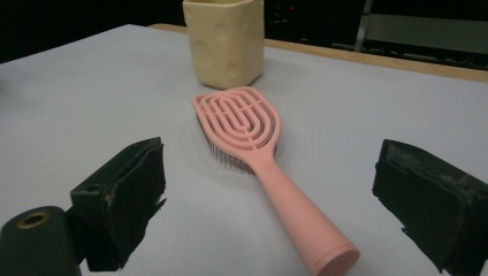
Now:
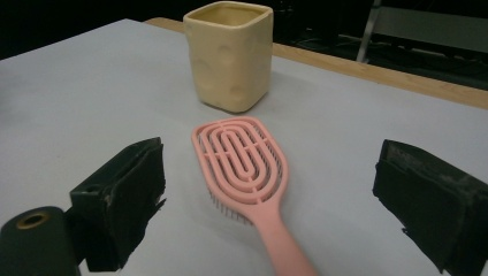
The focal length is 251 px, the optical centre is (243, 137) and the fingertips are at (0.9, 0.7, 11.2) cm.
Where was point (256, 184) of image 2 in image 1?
[251, 135]
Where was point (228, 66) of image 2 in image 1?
[224, 42]
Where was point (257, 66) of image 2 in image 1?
[251, 45]
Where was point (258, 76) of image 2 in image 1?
[252, 55]
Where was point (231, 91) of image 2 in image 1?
[228, 68]
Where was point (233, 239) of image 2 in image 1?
[233, 185]
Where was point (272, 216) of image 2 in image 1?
[266, 159]
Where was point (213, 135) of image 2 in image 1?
[212, 101]
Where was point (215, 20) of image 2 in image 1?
[211, 1]
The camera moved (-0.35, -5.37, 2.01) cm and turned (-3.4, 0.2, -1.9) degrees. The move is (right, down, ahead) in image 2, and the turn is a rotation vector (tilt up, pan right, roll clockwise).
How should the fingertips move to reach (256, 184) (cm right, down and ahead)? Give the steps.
In image 1: (251, 135)
Lens distortion: small
Corrected for the turn = (251, 135) rotated by (3.4, -0.2, 1.9) degrees = (250, 120)
Disparity in y = 120 - 184 = -64 px
Pixels from centre = 120 - 137 = -17 px
Depth = (focal length · move down - pixels from centre · move ahead) / disparity = (251 · (-5.37) - (-17) · 2.01) / (-64) = (-1347.87 - (-34.17)) / (-64) = -1313.7 / (-64) = 20.5 cm
Right of the camera = (x - centre x) · depth / focal length = (256 - 243) · 20.5 / 251 = 1.1 cm
Down from the camera = (y - centre y) · depth / focal length = (184 - 137) · 20.5 / 251 = 3.8 cm
Offset = (right, down, depth) - fingertips = (1.1, 3.8, 20.5) - (0.9, 0.7, 11.2) = (0.2, 3.1, 9.3) cm
Is that point where the fingertips would close? no
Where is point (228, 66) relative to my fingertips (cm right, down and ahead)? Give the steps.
In image 1: (224, 42)
Lens distortion: small
Corrected for the turn = (224, 42) rotated by (3.4, -0.2, 1.9) degrees = (226, 24)
Disparity in y = 24 - 66 = -42 px
Pixels from centre = 24 - 137 = -113 px
Depth = (focal length · move down - pixels from centre · move ahead) / disparity = (251 · (-5.37) - (-113) · 2.01) / (-42) = (-1347.87 - (-227.13)) / (-42) = -1120.74 / (-42) = 26.7 cm
Right of the camera = (x - centre x) · depth / focal length = (228 - 243) · 26.7 / 251 = -1.6 cm
Down from the camera = (y - centre y) · depth / focal length = (66 - 137) · 26.7 / 251 = -7.6 cm
Offset = (right, down, depth) - fingertips = (-1.6, -7.6, 26.7) - (0.9, 0.7, 11.2) = (-2.5, -8.3, 15.5) cm
Is that point where the fingertips would close? no
